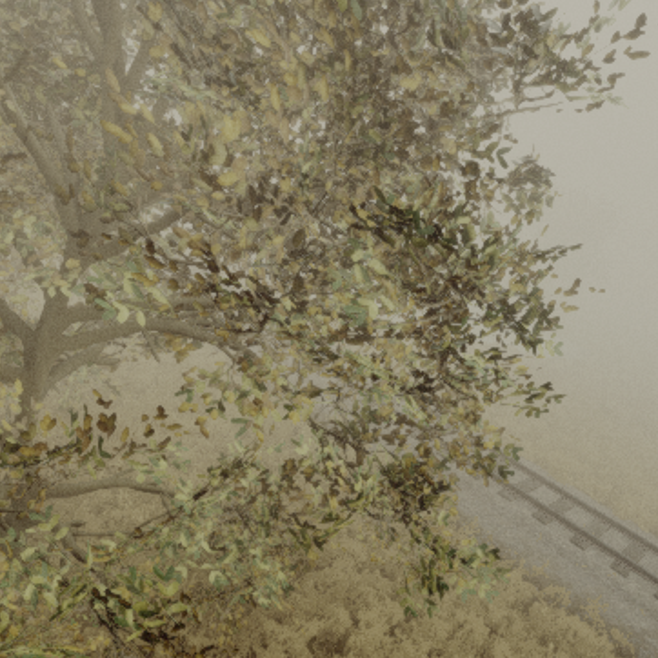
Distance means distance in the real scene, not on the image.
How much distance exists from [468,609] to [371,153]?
8791mm

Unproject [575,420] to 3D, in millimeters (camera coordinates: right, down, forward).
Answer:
(10388, 3869, 23369)

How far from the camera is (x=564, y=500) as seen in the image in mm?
14690

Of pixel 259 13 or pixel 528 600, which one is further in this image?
pixel 528 600

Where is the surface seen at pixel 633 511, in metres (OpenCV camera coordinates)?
(8.85, 5.30, 15.93)

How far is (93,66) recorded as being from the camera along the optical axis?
6.21 metres

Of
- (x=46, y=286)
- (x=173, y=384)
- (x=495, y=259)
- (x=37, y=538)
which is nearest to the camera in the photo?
(x=495, y=259)

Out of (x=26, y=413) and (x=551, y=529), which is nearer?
(x=26, y=413)

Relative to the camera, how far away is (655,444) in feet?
76.9

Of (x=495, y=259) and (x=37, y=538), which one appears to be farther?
(x=37, y=538)

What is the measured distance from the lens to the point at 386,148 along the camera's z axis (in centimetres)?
432

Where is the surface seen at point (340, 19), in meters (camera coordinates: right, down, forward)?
(0.11, -2.28, 4.35)

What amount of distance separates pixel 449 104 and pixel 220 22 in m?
2.42

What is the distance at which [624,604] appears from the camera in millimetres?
11319

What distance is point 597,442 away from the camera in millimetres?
21022

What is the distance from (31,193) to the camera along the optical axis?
7413mm

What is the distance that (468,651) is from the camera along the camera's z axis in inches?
361

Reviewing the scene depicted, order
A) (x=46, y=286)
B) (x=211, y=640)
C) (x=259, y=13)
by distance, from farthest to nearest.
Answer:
(x=211, y=640) > (x=46, y=286) > (x=259, y=13)

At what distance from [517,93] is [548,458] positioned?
1574 cm

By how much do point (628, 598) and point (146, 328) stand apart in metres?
11.2
